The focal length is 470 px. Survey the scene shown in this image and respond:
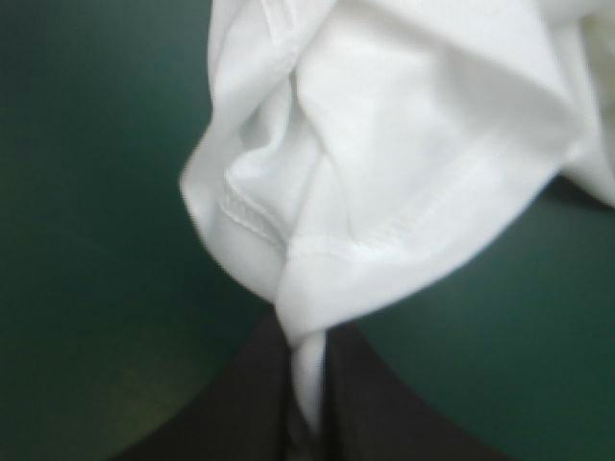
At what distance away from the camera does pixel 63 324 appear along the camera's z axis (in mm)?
174

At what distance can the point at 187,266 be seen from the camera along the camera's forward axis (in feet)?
0.570

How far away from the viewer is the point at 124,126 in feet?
0.574

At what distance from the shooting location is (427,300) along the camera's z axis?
17.4 cm

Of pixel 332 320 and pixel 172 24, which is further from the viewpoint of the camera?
pixel 172 24

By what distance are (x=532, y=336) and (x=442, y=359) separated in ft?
0.113

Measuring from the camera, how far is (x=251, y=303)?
173 mm

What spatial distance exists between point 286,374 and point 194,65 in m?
0.126

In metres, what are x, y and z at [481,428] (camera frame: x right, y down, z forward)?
(0.065, 0.081, 0.175)

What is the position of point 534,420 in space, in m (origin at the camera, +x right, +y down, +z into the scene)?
(0.084, 0.078, 0.175)

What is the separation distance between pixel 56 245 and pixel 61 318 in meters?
0.027

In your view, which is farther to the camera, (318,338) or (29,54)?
(29,54)

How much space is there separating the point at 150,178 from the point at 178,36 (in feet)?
0.174

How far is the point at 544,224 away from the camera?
176 millimetres

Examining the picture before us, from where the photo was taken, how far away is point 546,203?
176 mm

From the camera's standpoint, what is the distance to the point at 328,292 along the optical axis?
0.111 metres

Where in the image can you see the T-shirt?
(385,162)
